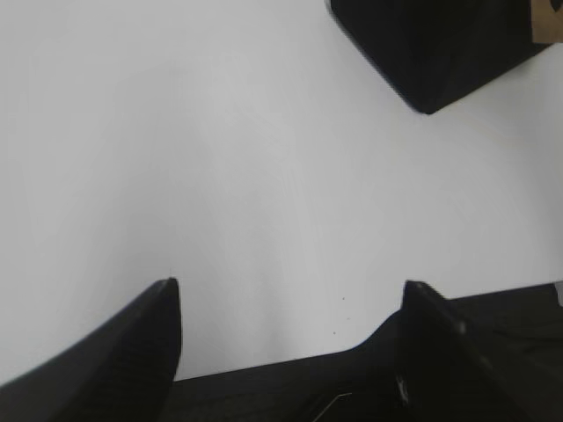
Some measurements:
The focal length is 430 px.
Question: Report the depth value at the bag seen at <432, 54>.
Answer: approx. 35.0 centimetres

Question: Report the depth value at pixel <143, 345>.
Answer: approx. 9.3 centimetres

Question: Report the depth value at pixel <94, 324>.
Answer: approx. 32.1 centimetres

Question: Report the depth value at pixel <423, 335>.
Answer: approx. 10.2 centimetres

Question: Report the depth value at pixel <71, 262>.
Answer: approx. 33.5 centimetres

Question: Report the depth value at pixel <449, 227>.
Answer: approx. 36.0 centimetres

